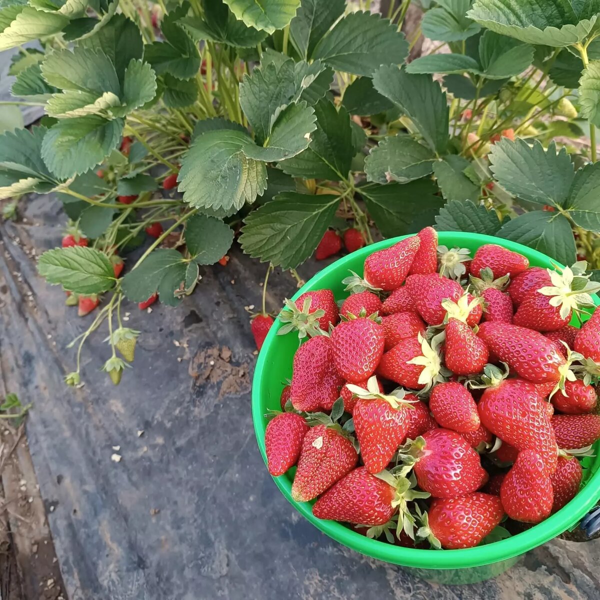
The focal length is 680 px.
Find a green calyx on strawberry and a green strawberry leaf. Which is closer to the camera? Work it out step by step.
Green calyx on strawberry: at (300, 320), depth ≈ 37.1 cm
Green strawberry leaf: at (287, 228), depth ≈ 48.2 cm
Depths: 37.1 < 48.2
Answer: green calyx on strawberry
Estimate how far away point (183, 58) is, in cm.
50.0
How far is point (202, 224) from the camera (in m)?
0.52
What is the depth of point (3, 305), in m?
0.65
